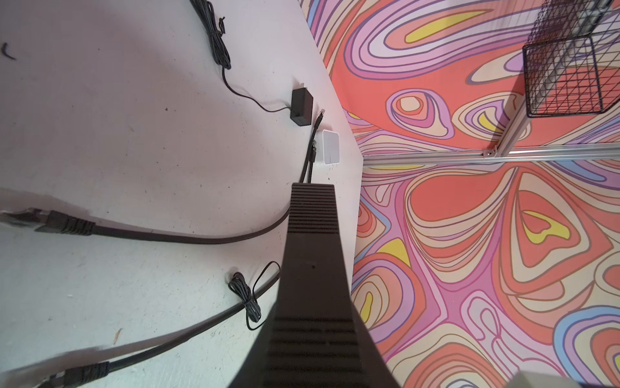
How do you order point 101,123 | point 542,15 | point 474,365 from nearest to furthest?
point 101,123 < point 542,15 < point 474,365

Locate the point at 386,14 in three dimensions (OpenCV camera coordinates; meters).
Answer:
(0.148, -0.328, 0.432)

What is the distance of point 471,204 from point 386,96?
44.4 centimetres

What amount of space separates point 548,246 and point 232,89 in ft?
2.862

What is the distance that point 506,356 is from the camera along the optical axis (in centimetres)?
56.5

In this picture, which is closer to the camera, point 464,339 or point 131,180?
point 131,180

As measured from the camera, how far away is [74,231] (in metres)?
0.132

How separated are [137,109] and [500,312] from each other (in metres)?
0.869

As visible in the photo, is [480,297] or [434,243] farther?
[434,243]

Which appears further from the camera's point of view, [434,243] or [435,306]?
[434,243]

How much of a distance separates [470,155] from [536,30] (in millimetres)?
410

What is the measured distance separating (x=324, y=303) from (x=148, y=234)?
175 millimetres

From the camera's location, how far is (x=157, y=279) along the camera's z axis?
0.609 feet

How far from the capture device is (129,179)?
167 millimetres

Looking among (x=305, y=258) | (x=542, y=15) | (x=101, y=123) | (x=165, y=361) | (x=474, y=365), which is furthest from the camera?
(x=474, y=365)

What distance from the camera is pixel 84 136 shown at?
144mm

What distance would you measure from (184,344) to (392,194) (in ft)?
2.549

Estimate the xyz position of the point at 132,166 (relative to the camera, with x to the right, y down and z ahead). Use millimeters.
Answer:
(-140, -18, 168)

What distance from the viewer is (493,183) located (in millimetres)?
715

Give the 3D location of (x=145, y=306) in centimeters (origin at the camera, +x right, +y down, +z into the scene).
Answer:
(-13.7, 8.9, 17.8)

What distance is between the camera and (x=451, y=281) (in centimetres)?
66.9

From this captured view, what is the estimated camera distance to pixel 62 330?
0.136m

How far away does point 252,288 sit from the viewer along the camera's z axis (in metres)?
0.291
